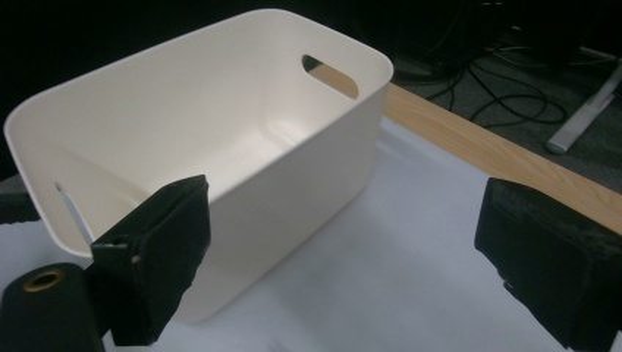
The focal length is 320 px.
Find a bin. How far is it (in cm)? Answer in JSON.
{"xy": [222, 123], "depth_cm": 37.8}
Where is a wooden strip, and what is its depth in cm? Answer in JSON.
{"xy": [500, 154], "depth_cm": 41.3}
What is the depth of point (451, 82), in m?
1.55
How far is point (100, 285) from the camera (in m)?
0.06
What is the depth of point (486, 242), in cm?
8.6
